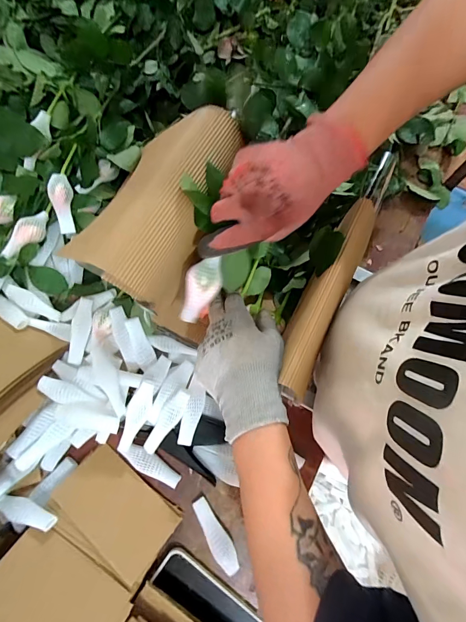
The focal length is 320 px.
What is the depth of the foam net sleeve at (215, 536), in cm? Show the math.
Opposite edges: (198, 498), (235, 574)
True size ≈ 10.3 cm
Size in the image = √((235 − 198)² + (574 − 498)²) = 85 px
Distance from the camera = focal length × true size / size in the image = 320 × 10.3 / 85 = 38.8 cm
